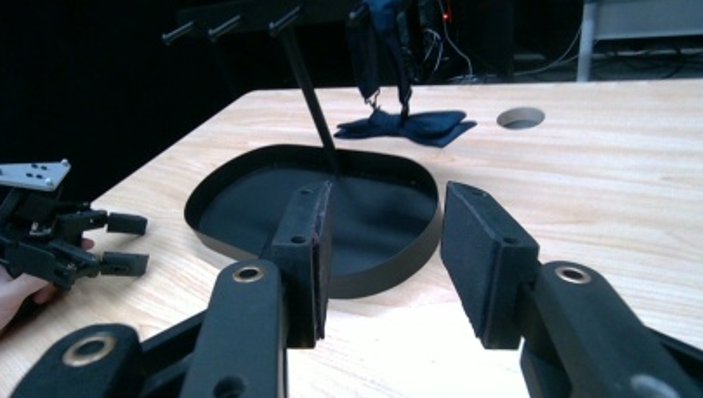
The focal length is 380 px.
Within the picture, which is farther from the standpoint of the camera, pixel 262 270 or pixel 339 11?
pixel 339 11

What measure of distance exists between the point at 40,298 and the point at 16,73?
78.7cm

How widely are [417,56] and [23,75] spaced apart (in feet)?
4.84

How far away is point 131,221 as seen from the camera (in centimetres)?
44.4

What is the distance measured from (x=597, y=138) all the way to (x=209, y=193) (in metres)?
0.42

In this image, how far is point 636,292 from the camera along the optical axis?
9.08 inches

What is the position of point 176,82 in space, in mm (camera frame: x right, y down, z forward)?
(-572, -381, 1237)

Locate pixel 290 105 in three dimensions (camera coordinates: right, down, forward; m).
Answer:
(-0.104, -0.162, 0.653)

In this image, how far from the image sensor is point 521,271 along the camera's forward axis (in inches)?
2.88

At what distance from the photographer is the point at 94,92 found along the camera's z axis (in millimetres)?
1036

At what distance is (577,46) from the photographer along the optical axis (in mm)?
1672

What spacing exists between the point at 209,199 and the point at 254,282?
423mm

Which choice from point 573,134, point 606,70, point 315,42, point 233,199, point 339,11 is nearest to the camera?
point 339,11

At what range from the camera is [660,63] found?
1.57m

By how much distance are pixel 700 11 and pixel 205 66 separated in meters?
1.64

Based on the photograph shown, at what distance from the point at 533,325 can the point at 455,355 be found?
18.2 centimetres

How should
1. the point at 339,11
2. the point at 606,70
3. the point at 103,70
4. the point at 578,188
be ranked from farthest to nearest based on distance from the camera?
1. the point at 606,70
2. the point at 103,70
3. the point at 578,188
4. the point at 339,11

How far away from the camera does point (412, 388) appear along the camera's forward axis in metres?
0.23

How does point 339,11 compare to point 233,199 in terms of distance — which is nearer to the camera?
point 339,11

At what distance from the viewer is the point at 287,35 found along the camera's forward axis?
1.062 feet

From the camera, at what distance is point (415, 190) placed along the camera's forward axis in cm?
36.5

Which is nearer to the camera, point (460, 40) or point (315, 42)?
point (315, 42)

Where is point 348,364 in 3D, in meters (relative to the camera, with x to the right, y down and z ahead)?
(-0.002, 0.110, 0.252)
